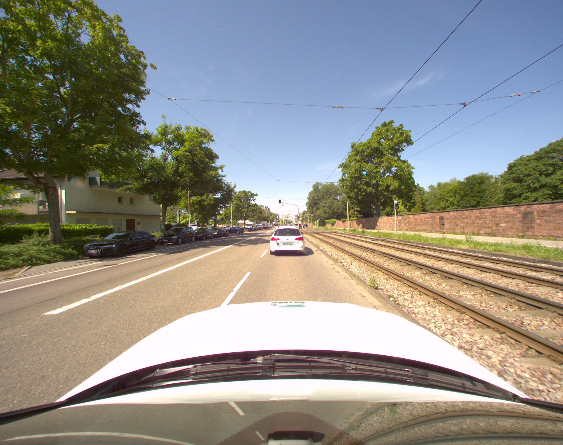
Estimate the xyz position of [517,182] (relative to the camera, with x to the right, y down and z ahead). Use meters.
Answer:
(59.42, -9.73, 54.03)

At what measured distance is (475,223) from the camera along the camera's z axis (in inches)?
634

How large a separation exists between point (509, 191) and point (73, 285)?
7085 cm

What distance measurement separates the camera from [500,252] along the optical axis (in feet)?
27.5

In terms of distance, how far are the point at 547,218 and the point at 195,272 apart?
59.3ft

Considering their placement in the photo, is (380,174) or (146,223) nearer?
(146,223)

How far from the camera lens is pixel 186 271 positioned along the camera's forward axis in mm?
6975

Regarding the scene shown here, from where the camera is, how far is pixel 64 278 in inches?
268

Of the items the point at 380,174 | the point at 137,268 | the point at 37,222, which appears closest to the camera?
the point at 137,268

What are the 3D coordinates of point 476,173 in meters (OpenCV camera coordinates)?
(63.57, -15.62, 69.93)

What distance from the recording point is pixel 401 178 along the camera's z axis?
31.5m

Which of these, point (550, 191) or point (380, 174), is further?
point (550, 191)

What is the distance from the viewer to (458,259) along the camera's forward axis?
8470 mm

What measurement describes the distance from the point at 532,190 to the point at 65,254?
8198 cm

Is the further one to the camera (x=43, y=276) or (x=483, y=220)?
(x=483, y=220)

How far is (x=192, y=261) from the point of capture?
28.7 feet

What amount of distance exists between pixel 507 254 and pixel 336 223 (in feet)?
183

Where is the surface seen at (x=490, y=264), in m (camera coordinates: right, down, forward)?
(7.20, 1.49, 7.41)

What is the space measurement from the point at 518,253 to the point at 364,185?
92.2ft

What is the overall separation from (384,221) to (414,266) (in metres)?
26.1

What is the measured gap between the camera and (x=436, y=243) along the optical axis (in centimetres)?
1213

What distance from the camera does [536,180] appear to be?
4265 centimetres

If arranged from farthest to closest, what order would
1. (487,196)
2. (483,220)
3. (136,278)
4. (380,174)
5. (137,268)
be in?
(487,196), (380,174), (483,220), (137,268), (136,278)
